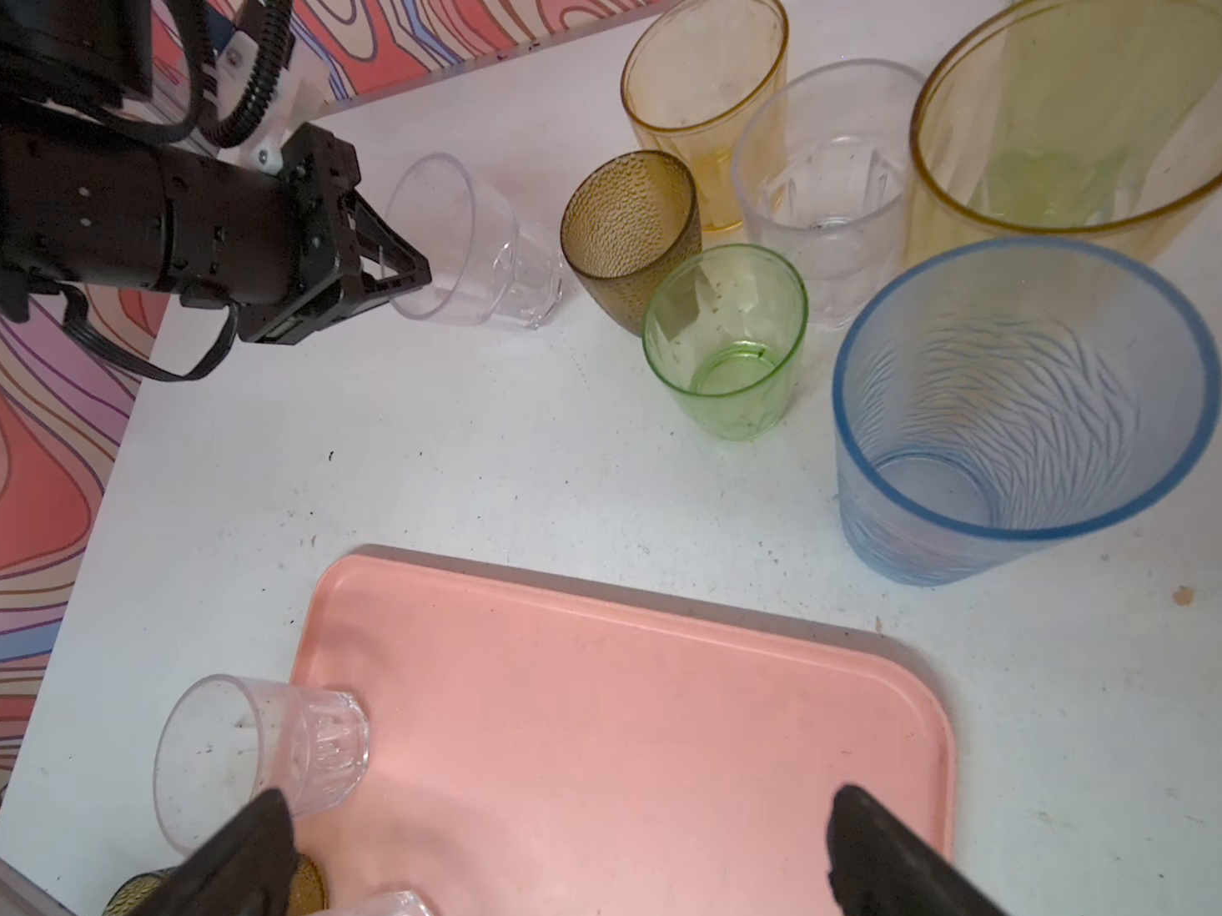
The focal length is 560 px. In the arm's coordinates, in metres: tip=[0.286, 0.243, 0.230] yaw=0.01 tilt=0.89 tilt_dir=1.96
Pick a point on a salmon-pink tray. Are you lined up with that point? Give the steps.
Salmon-pink tray: pixel (613, 756)
Where the gripper would land if lowered straight down: (724, 745)
Gap right in the image ≈ -0.058 m
Gap up in the image ≈ -0.006 m
Image right, in the arm's axes = (cos(yaw), sin(yaw)) = (cos(0.01), sin(0.01)) = (1.000, 0.010)
Image up, in the arm's axes = (-sin(yaw), cos(yaw)) = (-0.010, 1.000)
Move = gap right × image right + gap up × image up = -0.058 × (1.000, 0.010) + (-0.006) × (-0.010, 1.000) = (-0.058, -0.007) m
Target = tip + move = (0.286, 0.243) + (-0.058, -0.007) = (0.228, 0.236) m
Distance to move = √((-0.058)² + (-0.007)²) = 0.058 m
Lined up (within 0.02 m)? 0.058 ≥ 0.02, so no
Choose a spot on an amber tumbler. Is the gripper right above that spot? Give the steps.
Amber tumbler: pixel (630, 223)
Where the gripper would land if lowered straight down: (724, 745)
Gap right in the image ≈ -0.019 m
Gap up in the image ≈ 0.273 m
Image right, in the arm's axes = (cos(yaw), sin(yaw)) = (cos(0.01), sin(0.01)) = (1.000, 0.010)
Image up, in the arm's axes = (-sin(yaw), cos(yaw)) = (-0.010, 1.000)
Move = gap right × image right + gap up × image up = -0.019 × (1.000, 0.010) + 0.273 × (-0.010, 1.000) = (-0.022, 0.273) m
Target = tip + move = (0.286, 0.243) + (-0.022, 0.273) = (0.264, 0.516) m
Distance to move = √((-0.022)² + 0.273²) = 0.274 m
Lined up (within 0.02 m)? 0.274 ≥ 0.02, so no
